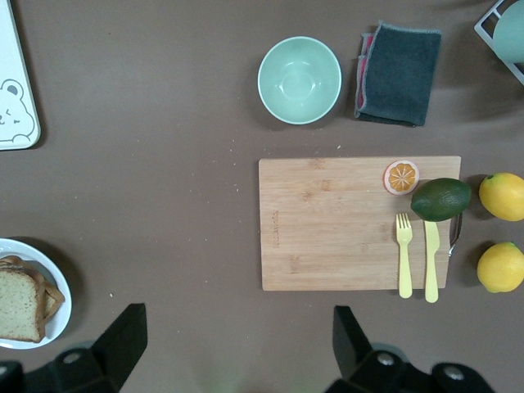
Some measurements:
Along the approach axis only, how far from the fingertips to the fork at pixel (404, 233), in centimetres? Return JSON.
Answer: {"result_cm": 36.1}
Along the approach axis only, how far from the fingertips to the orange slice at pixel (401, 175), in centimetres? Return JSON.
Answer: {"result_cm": 35.6}
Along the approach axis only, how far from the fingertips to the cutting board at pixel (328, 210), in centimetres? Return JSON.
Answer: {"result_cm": 37.3}
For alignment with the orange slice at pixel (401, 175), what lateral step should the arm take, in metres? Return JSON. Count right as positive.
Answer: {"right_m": 0.238}
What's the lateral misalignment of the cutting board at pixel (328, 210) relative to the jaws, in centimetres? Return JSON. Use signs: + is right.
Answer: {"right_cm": 12.3}
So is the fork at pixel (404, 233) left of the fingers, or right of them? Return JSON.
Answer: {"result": "right"}
